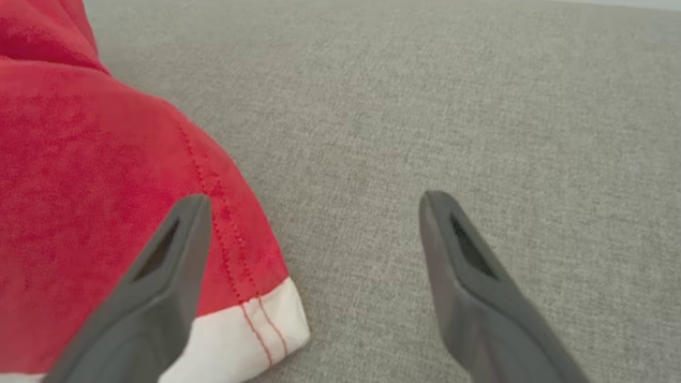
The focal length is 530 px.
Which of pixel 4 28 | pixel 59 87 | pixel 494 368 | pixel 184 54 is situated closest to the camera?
pixel 494 368

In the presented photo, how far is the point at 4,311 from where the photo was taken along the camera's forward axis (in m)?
0.122

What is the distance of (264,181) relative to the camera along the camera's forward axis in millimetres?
196

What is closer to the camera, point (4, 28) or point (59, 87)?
point (59, 87)

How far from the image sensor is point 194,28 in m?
0.286

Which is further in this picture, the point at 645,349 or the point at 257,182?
the point at 257,182

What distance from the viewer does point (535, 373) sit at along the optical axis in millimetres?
72

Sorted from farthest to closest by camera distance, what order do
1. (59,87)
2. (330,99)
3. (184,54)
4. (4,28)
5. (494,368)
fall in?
(184,54), (330,99), (4,28), (59,87), (494,368)

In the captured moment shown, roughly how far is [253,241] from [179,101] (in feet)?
0.369

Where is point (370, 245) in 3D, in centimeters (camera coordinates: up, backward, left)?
(-1.7, -17.5, -1.0)

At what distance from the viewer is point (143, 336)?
78 mm

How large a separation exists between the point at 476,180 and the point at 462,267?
10.6 centimetres

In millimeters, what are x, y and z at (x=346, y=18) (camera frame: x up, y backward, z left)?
(96, -289, -3)

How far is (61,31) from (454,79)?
16.0 centimetres

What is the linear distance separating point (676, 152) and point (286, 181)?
147mm

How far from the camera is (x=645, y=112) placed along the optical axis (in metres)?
0.218

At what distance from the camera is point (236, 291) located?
0.142 meters

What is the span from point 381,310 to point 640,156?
0.118 m

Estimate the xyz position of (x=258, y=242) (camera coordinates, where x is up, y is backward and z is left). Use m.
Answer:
(-0.014, -0.148, 0.023)

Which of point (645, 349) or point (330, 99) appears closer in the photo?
point (645, 349)

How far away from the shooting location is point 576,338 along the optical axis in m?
0.151

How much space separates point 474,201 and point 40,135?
5.27 inches

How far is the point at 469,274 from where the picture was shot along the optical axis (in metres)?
0.089
